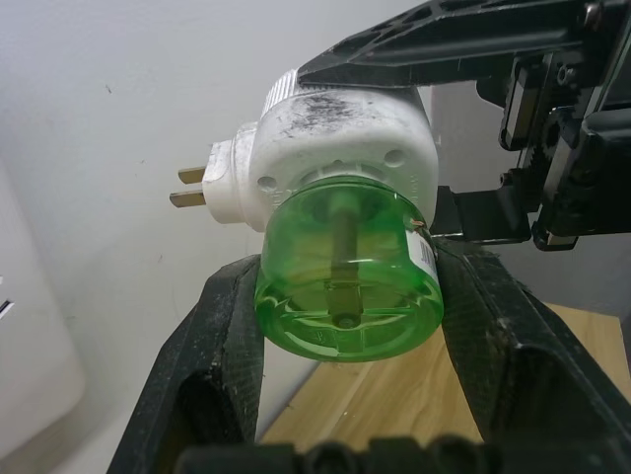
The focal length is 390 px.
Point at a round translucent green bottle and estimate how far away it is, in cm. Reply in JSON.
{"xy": [349, 290], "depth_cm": 7.7}
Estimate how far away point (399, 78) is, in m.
0.09
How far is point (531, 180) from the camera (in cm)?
12.6
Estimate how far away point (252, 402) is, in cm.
7.9
